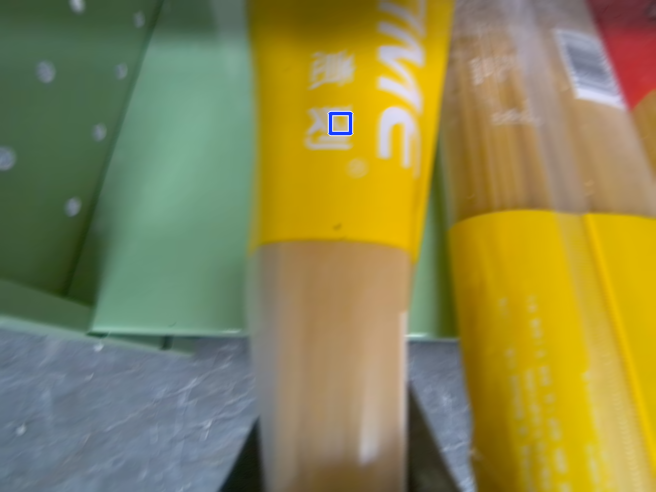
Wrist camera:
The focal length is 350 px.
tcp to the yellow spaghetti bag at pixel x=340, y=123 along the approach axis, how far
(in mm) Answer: 8
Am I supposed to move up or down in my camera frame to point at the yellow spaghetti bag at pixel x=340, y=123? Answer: up
